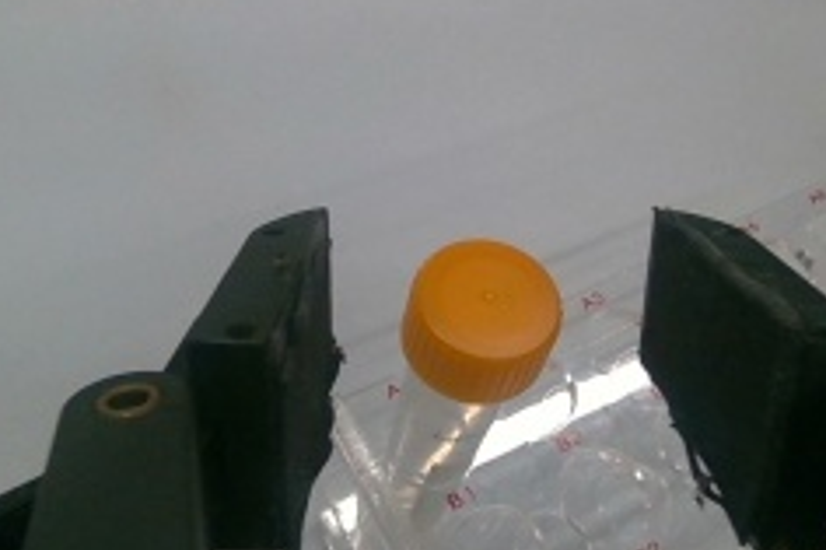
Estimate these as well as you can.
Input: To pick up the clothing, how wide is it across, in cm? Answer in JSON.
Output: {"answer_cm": null}
